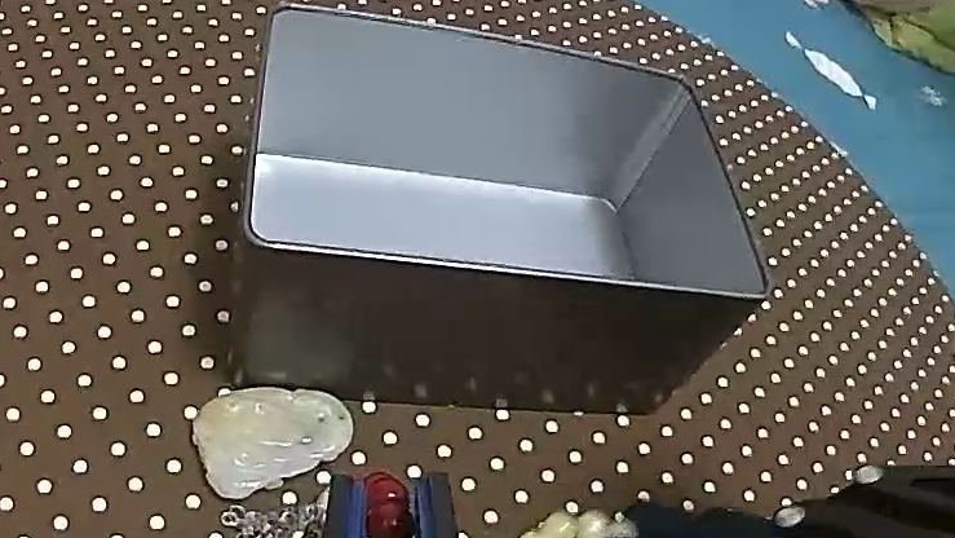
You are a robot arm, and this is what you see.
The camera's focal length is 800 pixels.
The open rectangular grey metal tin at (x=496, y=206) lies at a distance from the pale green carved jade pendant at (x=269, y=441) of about 12.4 cm.
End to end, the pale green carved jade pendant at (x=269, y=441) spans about 4.4 cm.
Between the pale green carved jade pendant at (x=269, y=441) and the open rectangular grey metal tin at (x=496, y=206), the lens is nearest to the pale green carved jade pendant.
